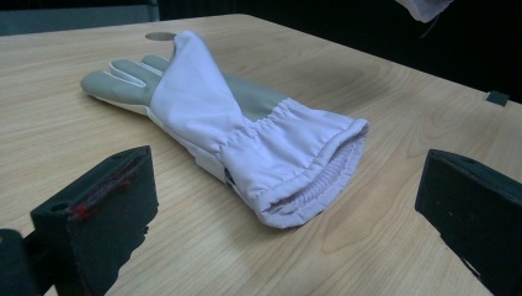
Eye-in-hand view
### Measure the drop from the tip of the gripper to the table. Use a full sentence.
The tool tip's height over the table is 55 mm.

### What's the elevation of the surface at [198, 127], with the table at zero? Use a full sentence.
Measured up from the table, the surface at [198, 127] is at 29 mm.

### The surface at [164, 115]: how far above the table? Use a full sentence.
Measured up from the table, the surface at [164, 115] is at 25 mm.

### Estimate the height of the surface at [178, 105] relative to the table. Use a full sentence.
Relative to the table, the height of the surface at [178, 105] is 32 mm.

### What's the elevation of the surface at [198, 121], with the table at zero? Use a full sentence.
Relative to the table, the height of the surface at [198, 121] is 30 mm.

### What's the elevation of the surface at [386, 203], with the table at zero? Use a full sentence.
The surface at [386, 203] is 0 mm above the table.

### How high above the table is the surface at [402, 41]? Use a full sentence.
The surface at [402, 41] is 16 mm above the table.

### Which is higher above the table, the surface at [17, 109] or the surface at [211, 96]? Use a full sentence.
The one that's higher is the surface at [211, 96].

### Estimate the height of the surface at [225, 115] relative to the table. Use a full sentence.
The surface at [225, 115] is 35 mm above the table.

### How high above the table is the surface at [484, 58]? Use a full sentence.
Relative to the table, the height of the surface at [484, 58] is 26 mm.

